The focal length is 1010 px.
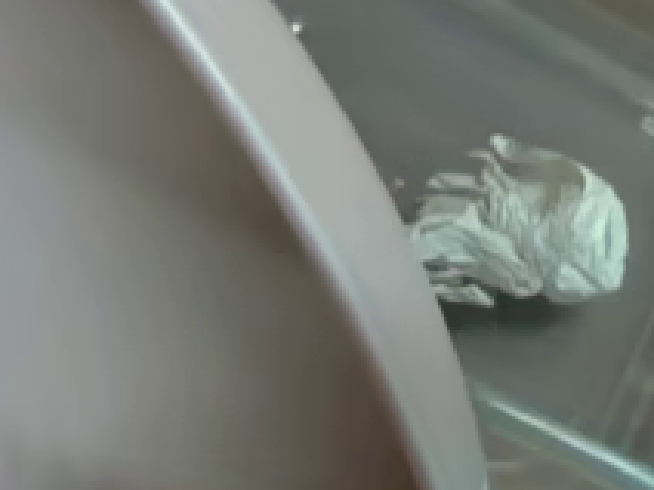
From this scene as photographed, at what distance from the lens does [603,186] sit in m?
0.286

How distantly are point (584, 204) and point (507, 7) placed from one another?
0.113m

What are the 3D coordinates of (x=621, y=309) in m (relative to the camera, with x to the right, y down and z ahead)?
(0.093, 0.020, 0.306)

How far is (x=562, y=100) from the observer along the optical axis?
0.342m

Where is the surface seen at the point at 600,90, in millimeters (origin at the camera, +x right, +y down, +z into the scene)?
(97, -54, 343)

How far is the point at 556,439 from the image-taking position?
0.590ft

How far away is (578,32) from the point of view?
0.350 metres

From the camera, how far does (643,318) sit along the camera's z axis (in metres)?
0.304

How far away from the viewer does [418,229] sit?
270 mm

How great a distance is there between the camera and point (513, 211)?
26.8 centimetres

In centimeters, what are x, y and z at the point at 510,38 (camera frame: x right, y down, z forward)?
(6.6, -7.4, 35.1)

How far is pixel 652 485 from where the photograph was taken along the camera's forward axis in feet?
0.577

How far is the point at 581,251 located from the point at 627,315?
2.09 inches

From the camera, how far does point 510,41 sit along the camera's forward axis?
1.151 ft
